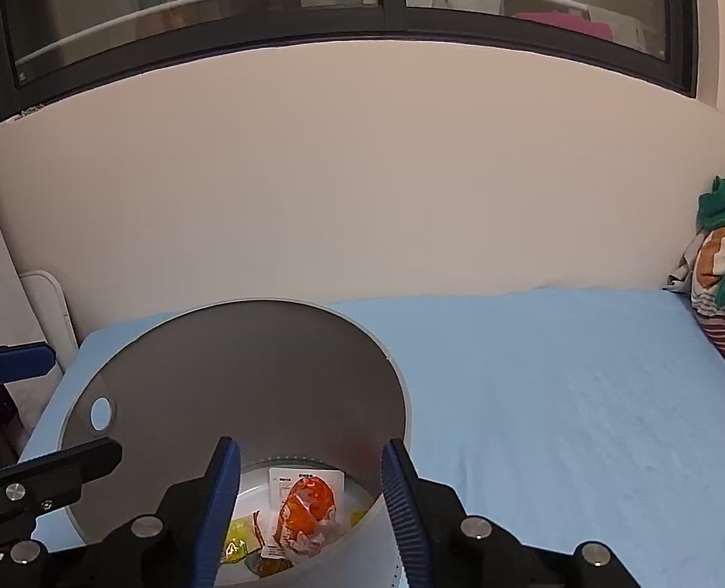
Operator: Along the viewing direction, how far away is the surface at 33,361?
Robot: Estimated at 6.0 in.
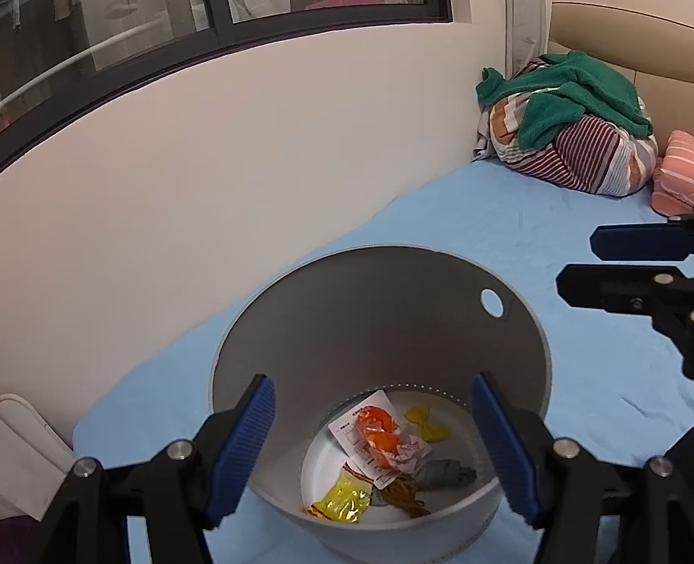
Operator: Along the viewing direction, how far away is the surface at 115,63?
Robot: Estimated at 18.2 in.
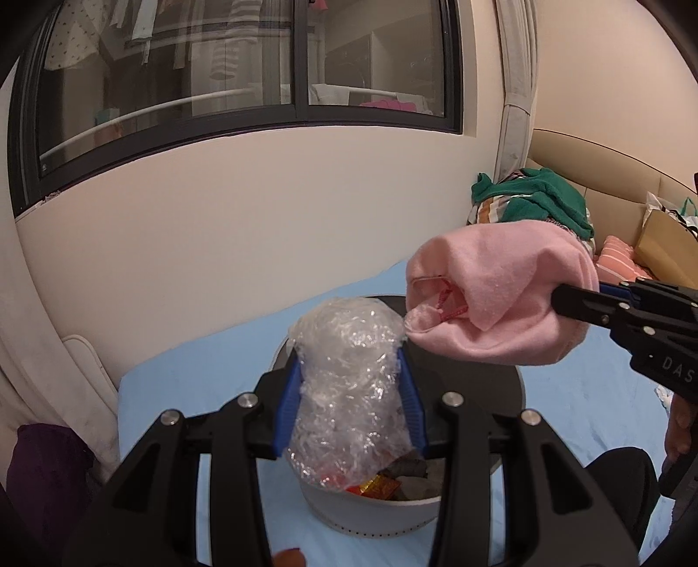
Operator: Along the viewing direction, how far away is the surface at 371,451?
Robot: Estimated at 3.6 in.
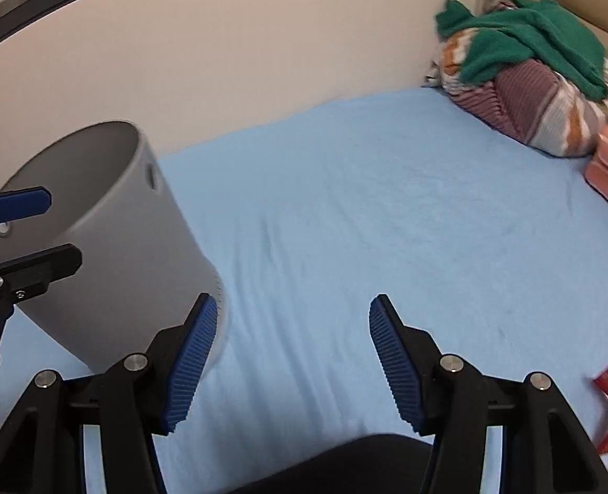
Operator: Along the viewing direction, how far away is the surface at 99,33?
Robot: Estimated at 20.5 in.
